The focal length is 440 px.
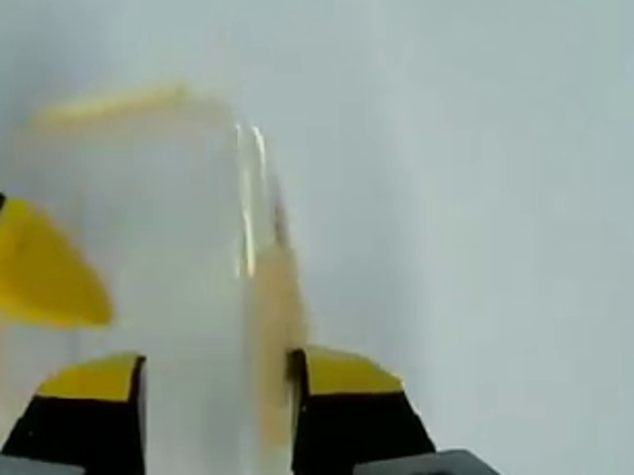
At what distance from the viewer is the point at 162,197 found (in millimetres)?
206

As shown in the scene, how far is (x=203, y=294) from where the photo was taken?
199 mm

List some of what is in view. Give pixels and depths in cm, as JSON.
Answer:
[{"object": "container", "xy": [166, 257], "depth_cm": 20.1}]

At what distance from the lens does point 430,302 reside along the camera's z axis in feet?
0.656

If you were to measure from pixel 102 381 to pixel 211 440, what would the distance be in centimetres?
12.3

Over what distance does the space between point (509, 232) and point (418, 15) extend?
0.420 feet

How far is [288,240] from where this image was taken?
0.667 ft

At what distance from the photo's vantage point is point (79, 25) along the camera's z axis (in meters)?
0.221

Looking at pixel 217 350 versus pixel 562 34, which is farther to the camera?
pixel 562 34

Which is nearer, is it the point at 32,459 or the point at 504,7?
the point at 32,459

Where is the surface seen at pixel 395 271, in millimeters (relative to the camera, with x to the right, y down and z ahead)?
(37, 17, 202)

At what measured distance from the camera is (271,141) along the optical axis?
0.689 ft

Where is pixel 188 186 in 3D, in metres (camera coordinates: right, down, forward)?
(-0.062, -0.024, 0.207)

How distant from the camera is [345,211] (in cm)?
20.5

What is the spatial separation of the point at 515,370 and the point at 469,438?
38 mm

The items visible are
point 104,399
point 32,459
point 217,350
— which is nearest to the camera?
point 32,459

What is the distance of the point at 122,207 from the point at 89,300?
0.115 metres

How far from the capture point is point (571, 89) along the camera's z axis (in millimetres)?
217
